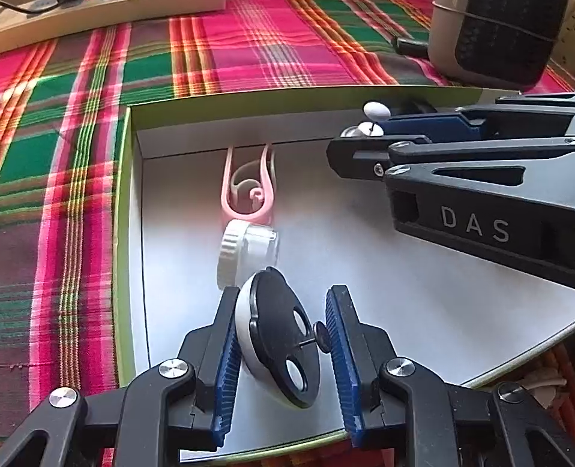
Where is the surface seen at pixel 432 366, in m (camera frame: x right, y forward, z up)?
(0.056, 0.131, -0.053)

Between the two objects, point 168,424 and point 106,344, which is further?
point 106,344

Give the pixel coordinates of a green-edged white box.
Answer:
(131, 168)

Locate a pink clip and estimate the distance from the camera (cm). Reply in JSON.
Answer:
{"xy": [247, 180], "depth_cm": 15.8}

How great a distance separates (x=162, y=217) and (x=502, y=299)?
0.525 feet

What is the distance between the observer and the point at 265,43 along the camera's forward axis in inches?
10.39

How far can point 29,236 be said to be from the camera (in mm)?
146

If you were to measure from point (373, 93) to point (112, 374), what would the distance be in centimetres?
17.6

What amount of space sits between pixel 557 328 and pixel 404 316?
86 millimetres

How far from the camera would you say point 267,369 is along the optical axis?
9.3 cm

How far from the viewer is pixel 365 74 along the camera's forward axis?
251 mm

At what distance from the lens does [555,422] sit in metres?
0.055

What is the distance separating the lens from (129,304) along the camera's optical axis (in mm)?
111

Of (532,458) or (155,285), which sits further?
(155,285)

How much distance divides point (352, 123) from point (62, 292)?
16.5cm

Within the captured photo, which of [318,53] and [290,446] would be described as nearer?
[290,446]

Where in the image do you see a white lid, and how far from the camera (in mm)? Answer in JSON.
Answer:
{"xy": [245, 249], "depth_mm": 125}

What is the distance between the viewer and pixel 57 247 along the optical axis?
14.5cm

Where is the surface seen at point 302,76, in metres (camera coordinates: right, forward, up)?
(0.011, 0.238, 0.108)

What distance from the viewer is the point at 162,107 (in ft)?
0.508
